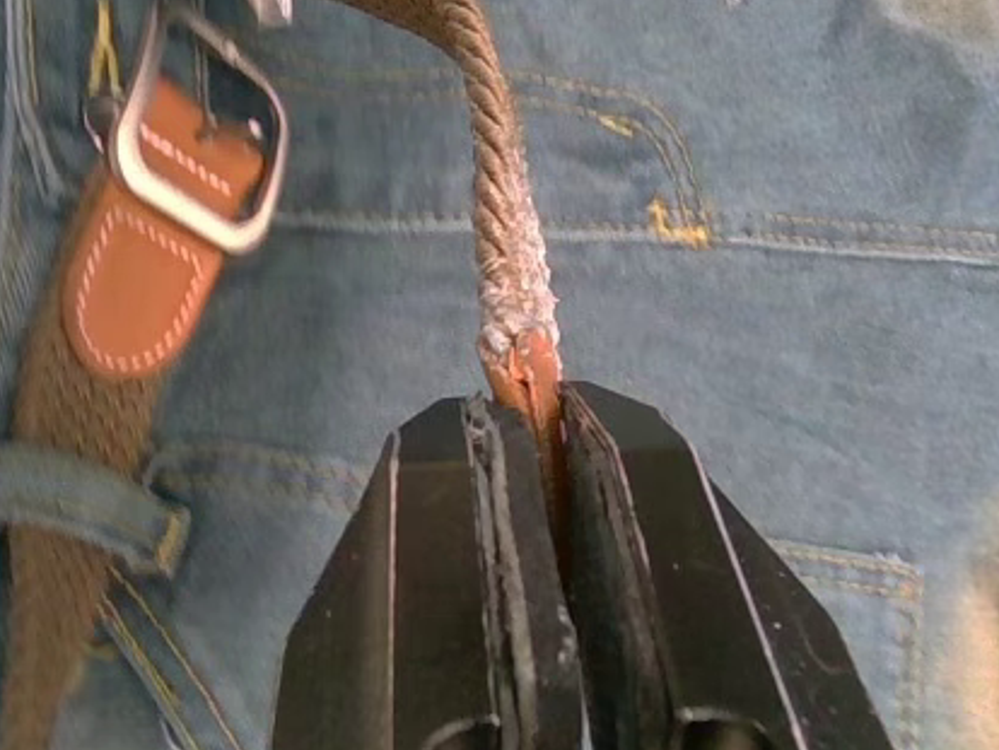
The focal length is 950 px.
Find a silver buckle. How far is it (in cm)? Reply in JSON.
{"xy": [223, 232], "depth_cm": 18.9}
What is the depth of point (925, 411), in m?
0.27
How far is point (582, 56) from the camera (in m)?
0.26
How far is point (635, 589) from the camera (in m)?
0.07
